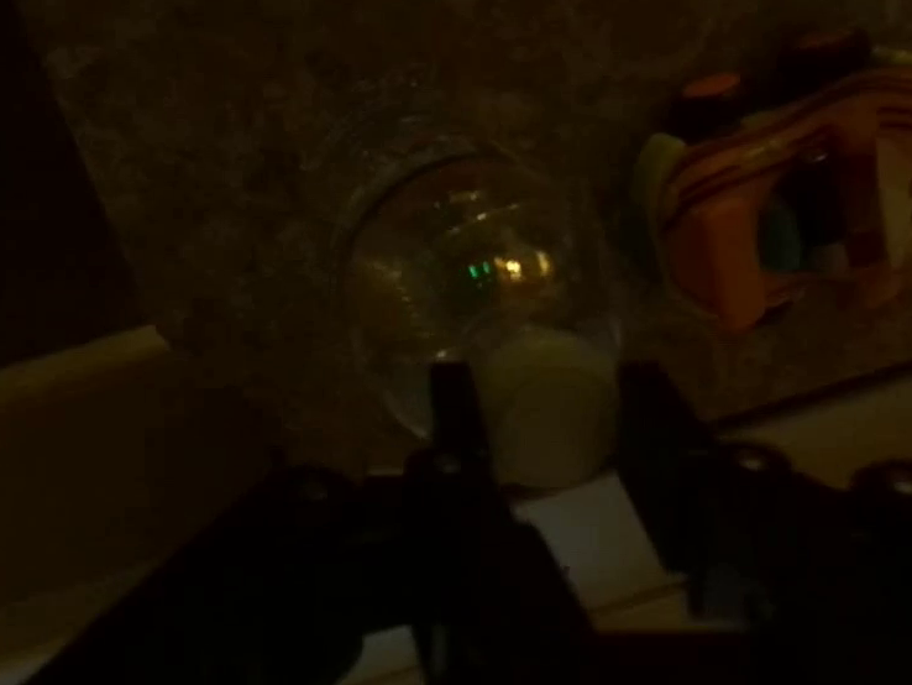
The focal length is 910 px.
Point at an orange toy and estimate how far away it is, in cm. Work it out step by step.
Pixel: (818, 186)
Edges: (778, 98), (860, 303)
Apparent span = sqrt((860 - 778)**2 + (303 - 98)**2) = 221 px
True span ~ 7.9 cm
Depth = focal length * true span / apparent span = 910 * 7.9 / 221 = 32.5 cm
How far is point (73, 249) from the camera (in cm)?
87.8
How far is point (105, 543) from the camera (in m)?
0.626
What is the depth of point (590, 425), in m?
0.164
